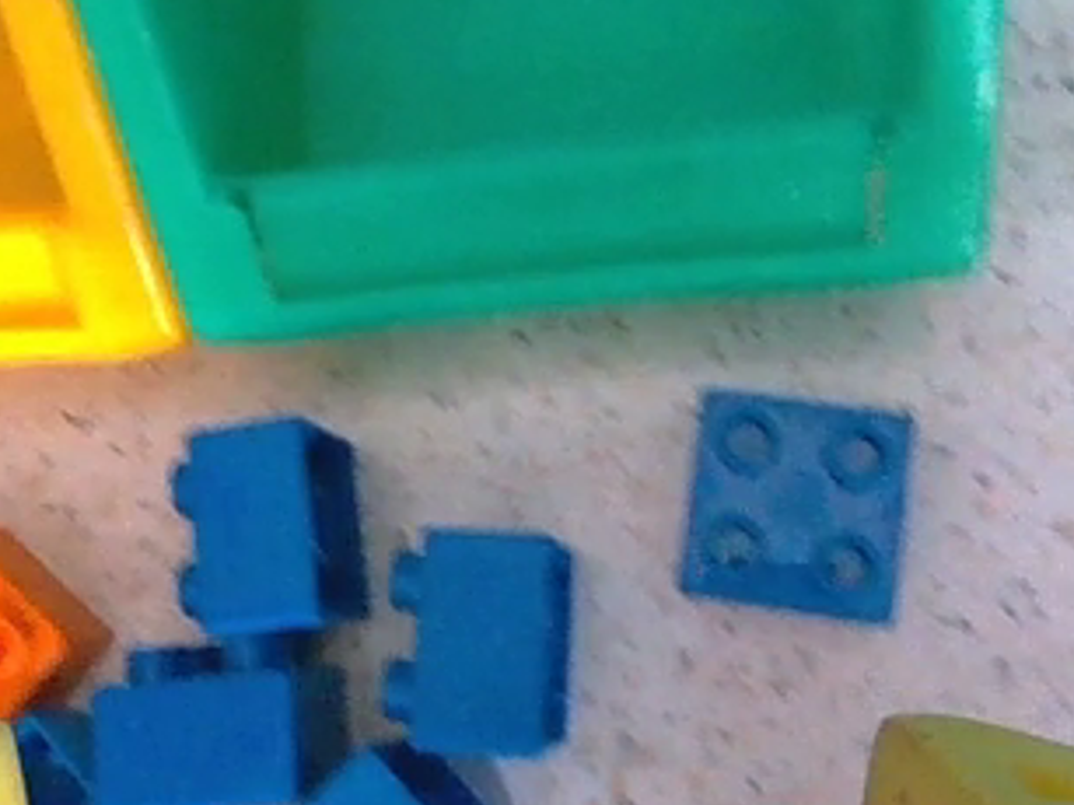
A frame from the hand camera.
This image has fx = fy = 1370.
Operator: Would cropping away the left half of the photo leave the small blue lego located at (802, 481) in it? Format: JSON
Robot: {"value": "yes"}
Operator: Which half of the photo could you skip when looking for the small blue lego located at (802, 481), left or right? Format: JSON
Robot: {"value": "left"}
